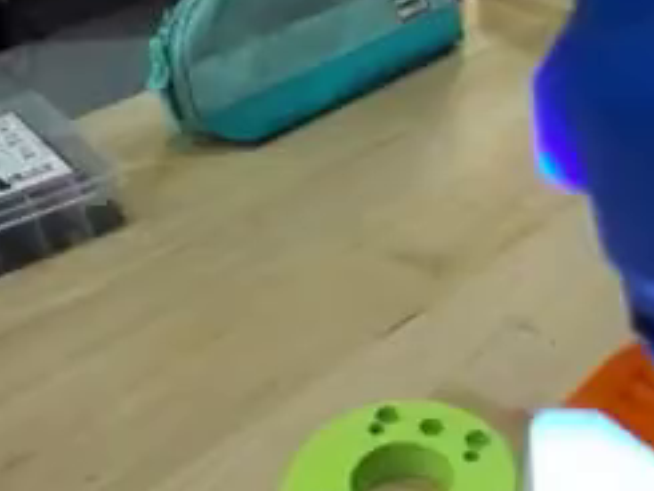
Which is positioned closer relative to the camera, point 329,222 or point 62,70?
point 329,222

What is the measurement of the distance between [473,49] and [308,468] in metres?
0.44

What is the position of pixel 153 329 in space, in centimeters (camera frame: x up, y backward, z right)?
(-4.1, -48.5, -8.1)

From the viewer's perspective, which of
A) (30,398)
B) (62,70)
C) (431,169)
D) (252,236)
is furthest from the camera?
(62,70)

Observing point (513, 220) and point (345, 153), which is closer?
point (513, 220)

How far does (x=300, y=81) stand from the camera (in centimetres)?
64.0

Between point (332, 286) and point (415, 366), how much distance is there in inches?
3.02

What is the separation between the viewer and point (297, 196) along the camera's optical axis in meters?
0.57

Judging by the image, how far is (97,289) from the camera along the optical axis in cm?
51.8

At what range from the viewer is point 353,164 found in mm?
599

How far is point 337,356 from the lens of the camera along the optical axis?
452 millimetres

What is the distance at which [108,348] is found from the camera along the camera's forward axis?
1.567ft

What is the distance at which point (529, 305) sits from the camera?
466mm

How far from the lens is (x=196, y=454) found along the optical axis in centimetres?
41.1

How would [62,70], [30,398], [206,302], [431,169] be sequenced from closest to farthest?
[30,398], [206,302], [431,169], [62,70]

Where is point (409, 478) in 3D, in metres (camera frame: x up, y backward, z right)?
(-0.092, -0.377, 0.033)

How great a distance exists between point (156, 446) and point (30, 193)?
183 millimetres

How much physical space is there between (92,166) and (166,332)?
127 millimetres

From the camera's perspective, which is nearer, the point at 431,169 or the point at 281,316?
the point at 281,316

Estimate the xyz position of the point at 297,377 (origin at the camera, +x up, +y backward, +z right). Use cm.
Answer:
(-6.0, -44.3, -1.2)

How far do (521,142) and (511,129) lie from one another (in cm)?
1.8

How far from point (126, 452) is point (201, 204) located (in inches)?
7.64

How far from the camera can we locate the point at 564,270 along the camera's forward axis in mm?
485
